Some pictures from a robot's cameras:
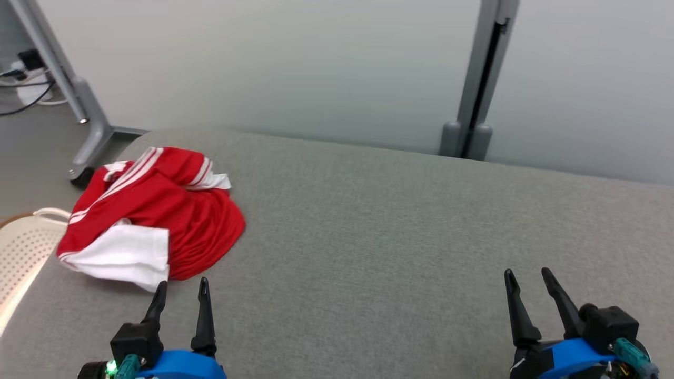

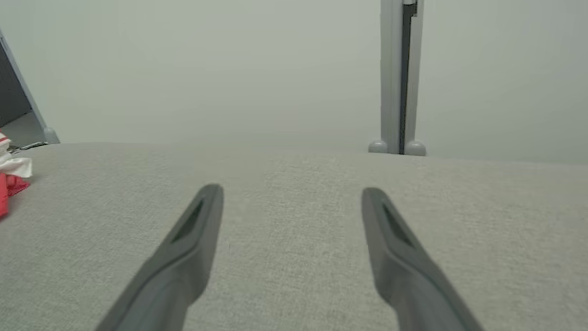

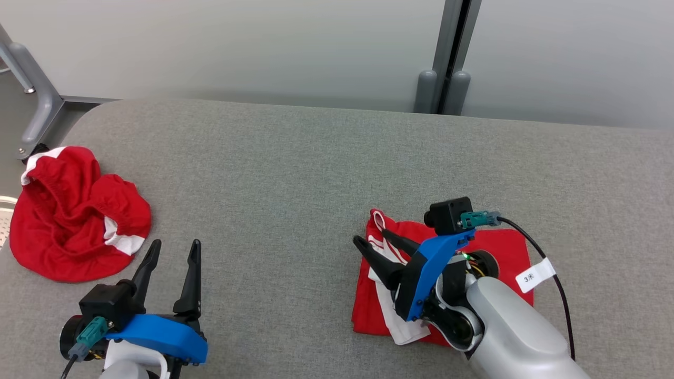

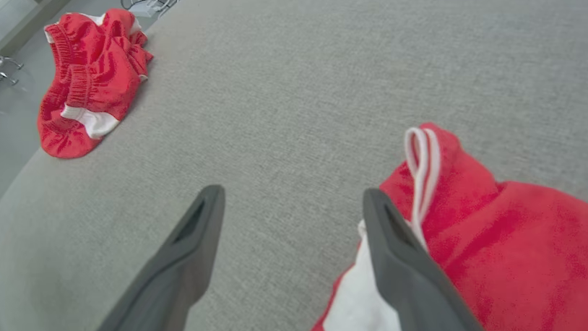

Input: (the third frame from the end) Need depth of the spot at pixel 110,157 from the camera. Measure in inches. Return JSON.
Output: {"estimate_in": 19.9}
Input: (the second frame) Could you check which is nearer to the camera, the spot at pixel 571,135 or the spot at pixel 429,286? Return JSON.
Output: {"estimate": "spot at pixel 429,286"}
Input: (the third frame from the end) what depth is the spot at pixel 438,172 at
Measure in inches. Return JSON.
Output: {"estimate_in": 14.2}
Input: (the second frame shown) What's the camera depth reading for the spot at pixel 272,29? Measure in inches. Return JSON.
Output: {"estimate_in": 26.5}
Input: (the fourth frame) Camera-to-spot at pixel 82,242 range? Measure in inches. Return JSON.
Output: {"estimate_in": 11.3}
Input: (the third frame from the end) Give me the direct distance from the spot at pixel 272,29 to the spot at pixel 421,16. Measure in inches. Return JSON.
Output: {"estimate_in": 10.4}
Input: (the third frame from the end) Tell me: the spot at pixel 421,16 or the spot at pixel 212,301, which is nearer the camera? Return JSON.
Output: {"estimate": "spot at pixel 212,301"}
